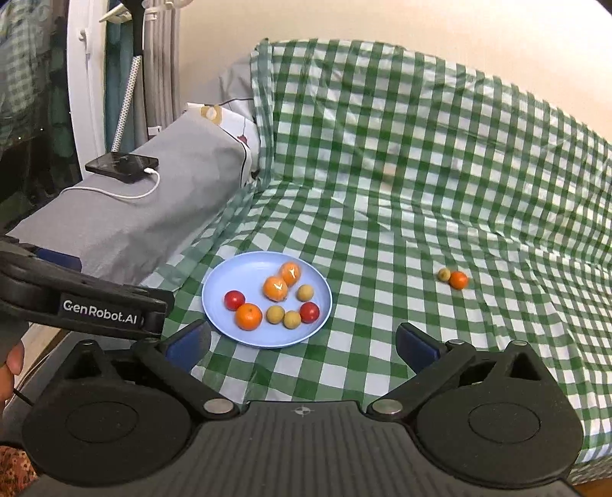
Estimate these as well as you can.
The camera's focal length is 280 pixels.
Estimate depth: the light blue plate at x=218, y=291. Use inches. Roughly is fine.
I'd say 17 in.
The small yellow-green fruit at x=444, y=273 — depth? Use inches. Roughly is fine.
Roughly 21 in.
Of the surface at x=120, y=62 and the surface at x=358, y=383, which one is farther from the camera?
The surface at x=120, y=62 is farther.
Okay, how far behind the surface at x=533, y=304 does the surface at x=133, y=65 sit? Use inches. Roughly is fine.
I'd say 4 in.
Give the depth of the surface at x=104, y=358 relative to the camera. Use inches. Roughly is fine.
Around 3 in.
Judge whether the surface at x=243, y=216 lies more than 40 in away from the camera.
nope
distance the small yellow-green fruit at x=444, y=273 and the light blue plate at x=218, y=291
Use inches. Roughly is fine.
Around 17 in.
